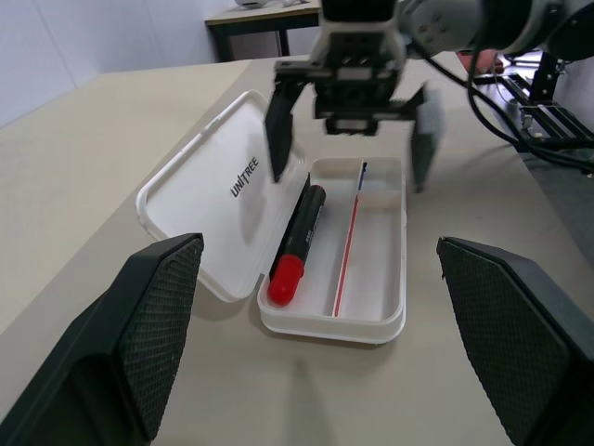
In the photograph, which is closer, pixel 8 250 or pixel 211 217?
pixel 211 217

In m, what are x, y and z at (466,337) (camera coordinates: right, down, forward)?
(0.040, 0.027, 0.086)

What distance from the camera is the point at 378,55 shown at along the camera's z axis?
0.735 ft

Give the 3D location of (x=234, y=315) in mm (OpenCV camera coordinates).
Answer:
(-40, 58, 233)

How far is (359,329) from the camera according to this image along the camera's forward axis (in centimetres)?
19.3

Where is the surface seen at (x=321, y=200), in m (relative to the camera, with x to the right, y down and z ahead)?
(0.020, -0.020, 0.295)

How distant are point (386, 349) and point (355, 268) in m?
0.062

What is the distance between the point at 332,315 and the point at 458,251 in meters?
0.124

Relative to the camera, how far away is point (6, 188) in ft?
1.444

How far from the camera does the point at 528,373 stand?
64 millimetres

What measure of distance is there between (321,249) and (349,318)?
0.080 meters

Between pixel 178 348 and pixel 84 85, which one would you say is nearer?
pixel 178 348

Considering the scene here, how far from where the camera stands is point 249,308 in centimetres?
23.6

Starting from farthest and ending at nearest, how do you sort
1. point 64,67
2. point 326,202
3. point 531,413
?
point 64,67
point 326,202
point 531,413

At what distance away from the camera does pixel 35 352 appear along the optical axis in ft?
0.758

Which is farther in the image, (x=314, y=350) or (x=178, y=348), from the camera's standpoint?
(x=314, y=350)

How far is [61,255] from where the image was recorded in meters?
0.312

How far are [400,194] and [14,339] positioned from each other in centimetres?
29.8

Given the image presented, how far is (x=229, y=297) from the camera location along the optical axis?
20.5cm

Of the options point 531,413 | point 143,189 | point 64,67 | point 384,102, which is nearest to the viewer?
point 531,413

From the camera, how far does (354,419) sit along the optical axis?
0.556 feet

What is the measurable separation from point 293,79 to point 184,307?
0.192 meters

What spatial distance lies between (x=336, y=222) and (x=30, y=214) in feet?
1.070
